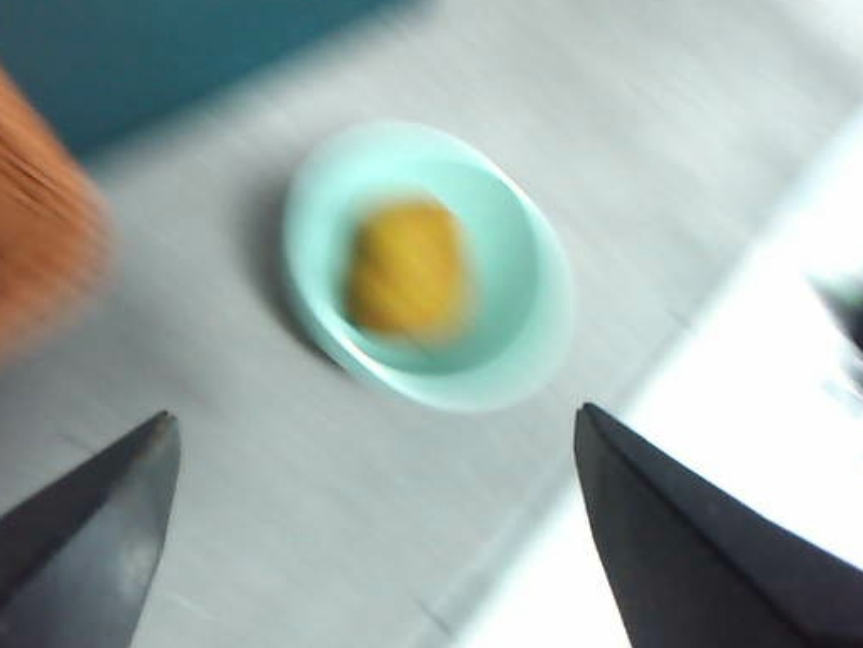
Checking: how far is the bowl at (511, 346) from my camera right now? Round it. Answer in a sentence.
From the viewpoint of this photo, the bowl is 0.34 metres away.
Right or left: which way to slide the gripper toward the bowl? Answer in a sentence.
From the hand's current position, the bowl is to the right.
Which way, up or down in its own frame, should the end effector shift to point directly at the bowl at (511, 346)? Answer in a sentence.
For pointing at the bowl at (511, 346), the required vertical shift in the gripper's frame is down.
